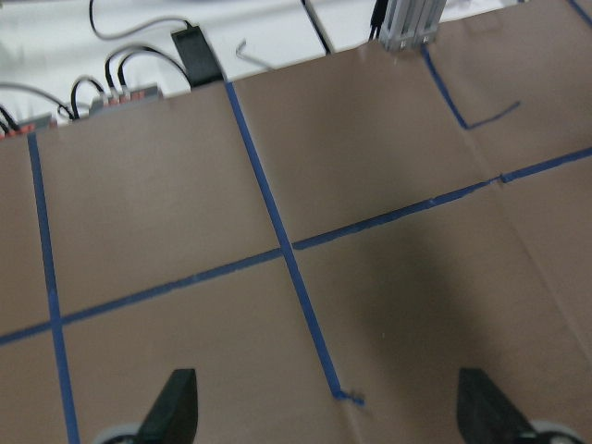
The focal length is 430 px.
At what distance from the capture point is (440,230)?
0.453 m

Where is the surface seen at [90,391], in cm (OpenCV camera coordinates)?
(-19.3, 15.6, 39.8)

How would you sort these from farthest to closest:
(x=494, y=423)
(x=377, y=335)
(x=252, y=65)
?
1. (x=252, y=65)
2. (x=377, y=335)
3. (x=494, y=423)

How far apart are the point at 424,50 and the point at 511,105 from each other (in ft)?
0.413

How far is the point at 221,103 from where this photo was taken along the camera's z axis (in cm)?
51.2

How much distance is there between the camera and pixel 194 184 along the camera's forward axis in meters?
0.473

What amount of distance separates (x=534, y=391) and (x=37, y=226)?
1.717 feet

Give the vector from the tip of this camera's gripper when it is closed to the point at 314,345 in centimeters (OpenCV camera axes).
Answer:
(0.3, 5.9, 25.1)

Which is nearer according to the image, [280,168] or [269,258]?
[269,258]

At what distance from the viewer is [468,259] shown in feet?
1.448

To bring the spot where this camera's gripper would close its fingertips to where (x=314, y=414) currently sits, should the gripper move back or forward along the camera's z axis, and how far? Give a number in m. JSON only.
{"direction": "forward", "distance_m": 0.230}

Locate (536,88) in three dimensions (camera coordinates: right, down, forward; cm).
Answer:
(28.8, -16.4, 51.9)

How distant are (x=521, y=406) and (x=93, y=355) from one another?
15.82 inches

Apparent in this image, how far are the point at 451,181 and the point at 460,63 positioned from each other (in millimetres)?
167

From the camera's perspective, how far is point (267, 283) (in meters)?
0.433

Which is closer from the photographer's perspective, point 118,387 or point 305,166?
point 118,387

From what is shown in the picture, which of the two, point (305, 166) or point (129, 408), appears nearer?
point (129, 408)

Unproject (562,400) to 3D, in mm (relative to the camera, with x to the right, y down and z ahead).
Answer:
(244, 163, 394)

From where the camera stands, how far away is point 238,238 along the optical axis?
0.451 m

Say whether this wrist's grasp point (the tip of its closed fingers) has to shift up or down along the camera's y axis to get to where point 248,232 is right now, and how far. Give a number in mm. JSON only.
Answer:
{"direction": "up", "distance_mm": 48}

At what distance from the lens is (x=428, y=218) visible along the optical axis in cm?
45.8

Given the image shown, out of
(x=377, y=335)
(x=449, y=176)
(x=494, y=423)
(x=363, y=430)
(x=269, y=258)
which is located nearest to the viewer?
(x=494, y=423)

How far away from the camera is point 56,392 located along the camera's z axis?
398 millimetres

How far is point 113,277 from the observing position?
437 millimetres

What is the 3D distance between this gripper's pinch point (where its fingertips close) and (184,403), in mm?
56

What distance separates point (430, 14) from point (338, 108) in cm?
15.1

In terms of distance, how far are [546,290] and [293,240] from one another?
0.259 metres
